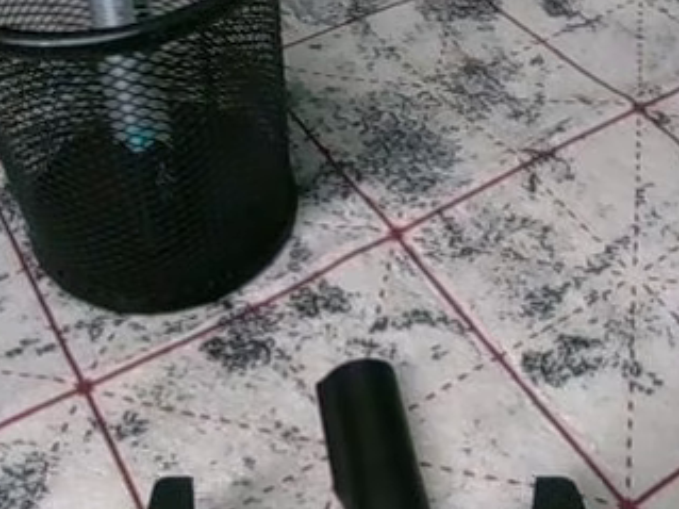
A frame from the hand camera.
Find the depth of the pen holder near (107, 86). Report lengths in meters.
Somewhere near 0.179m.
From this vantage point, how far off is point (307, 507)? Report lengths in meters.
Approximately 0.205m.
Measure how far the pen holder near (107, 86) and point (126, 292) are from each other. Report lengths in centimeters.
~7.3cm
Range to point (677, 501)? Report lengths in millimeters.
It's about 206mm away.
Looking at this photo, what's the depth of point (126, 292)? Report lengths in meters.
Depth: 0.234m.
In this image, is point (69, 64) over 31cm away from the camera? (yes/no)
no
